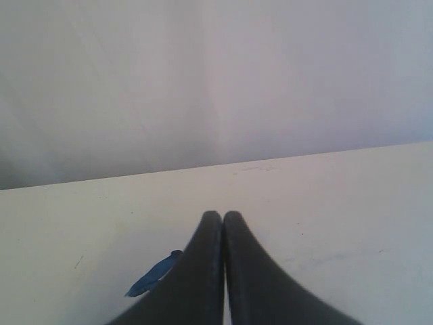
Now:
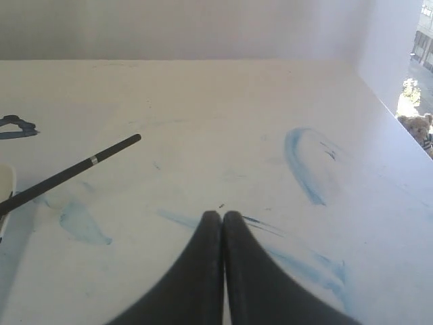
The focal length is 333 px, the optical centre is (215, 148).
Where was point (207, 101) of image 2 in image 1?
[365, 223]
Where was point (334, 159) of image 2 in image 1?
out of view
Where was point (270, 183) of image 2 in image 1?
out of view
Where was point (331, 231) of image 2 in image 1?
out of view
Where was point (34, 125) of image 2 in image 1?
hidden
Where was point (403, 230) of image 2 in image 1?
out of view
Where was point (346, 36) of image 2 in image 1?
out of view
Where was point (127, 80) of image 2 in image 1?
[269, 192]
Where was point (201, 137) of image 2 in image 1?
[373, 288]
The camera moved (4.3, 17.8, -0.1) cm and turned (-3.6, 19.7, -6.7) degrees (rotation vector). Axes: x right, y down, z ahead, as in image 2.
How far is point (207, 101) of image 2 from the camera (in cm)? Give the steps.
In image 1: (365, 223)
Lens distortion: small
With the camera's turn undone = (365, 223) rotated by (3.6, -19.7, 6.7) degrees = (233, 205)
Parallax in y = 205 - 101 = 104 px
Pixels from centre = 205 - 148 = 57 px
Depth = (focal length * move down - pixels from centre * move ahead) / parallax = (333 * 17.8 - 57 * (-0.1)) / 104 = (5927.4 - (-5.7)) / 104 = 5933.1 / 104 = 57.0 cm
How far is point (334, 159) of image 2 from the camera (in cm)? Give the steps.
In image 1: out of view, so can't triangulate
Depth by eye ≈ 43.5 cm
